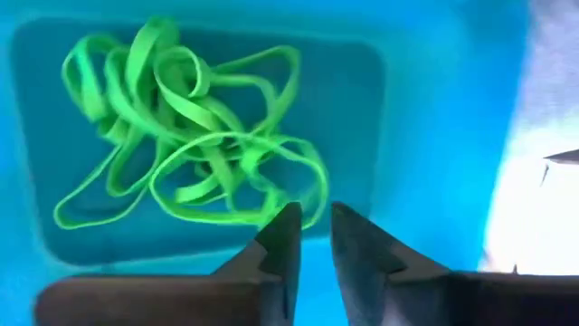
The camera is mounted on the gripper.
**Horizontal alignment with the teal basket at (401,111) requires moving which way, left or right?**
Right.

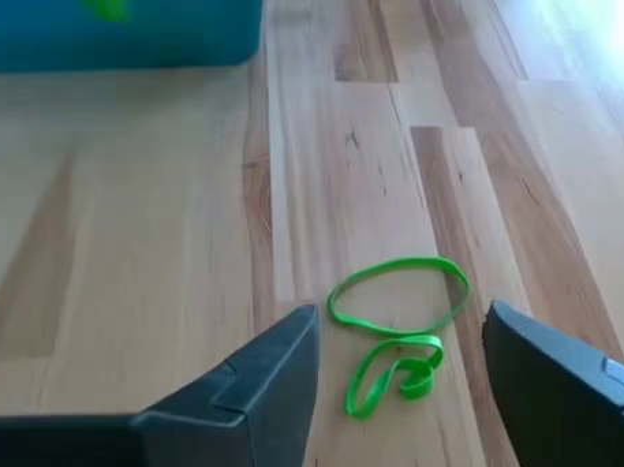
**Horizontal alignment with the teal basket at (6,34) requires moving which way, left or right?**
Left.

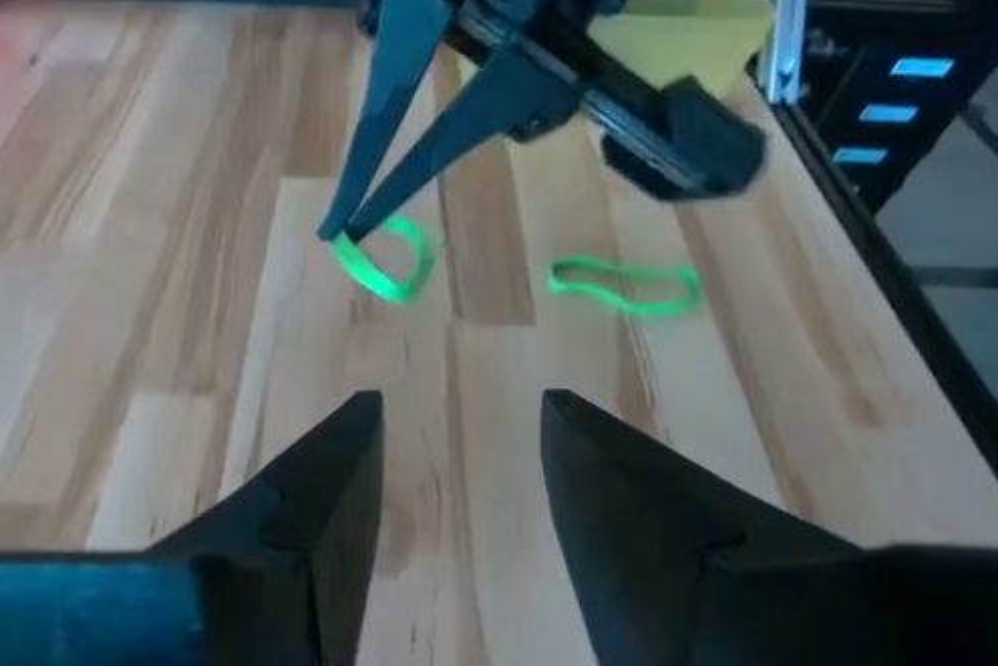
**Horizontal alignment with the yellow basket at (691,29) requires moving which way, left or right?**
Right.

